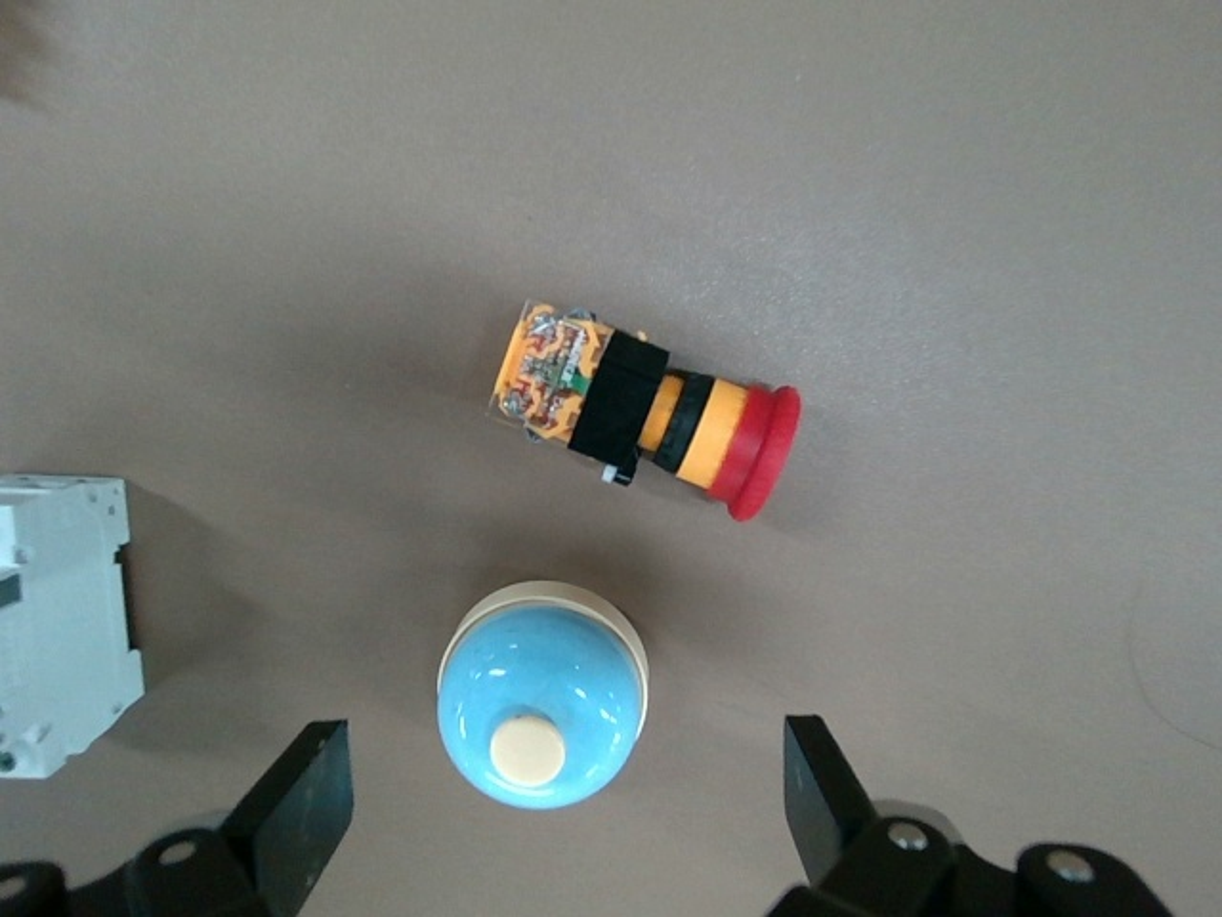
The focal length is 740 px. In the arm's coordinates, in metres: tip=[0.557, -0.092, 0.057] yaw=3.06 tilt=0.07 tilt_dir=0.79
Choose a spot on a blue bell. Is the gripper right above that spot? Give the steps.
Blue bell: pixel (543, 698)
Where the gripper would land: (579, 662)
Offset right in the image ≈ -0.009 m
Offset up in the image ≈ -0.008 m
Image right, in the arm's axes = (cos(yaw), sin(yaw)) = (cos(3.06), sin(3.06)) = (-0.997, 0.082)
Image up, in the arm's axes = (-sin(yaw), cos(yaw)) = (-0.082, -0.997)
Move = offset right × image right + offset up × image up = -0.009 × (-0.997, 0.082) + (-0.008) × (-0.082, -0.997) = (0.010, 0.007) m
Target = tip + move = (0.557, -0.092) + (0.010, 0.007) = (0.567, -0.085) m
Distance to move = √(0.010² + 0.007²) = 0.012 m
Lined up (within 0.02 m)? 0.012 < 0.02, so yes
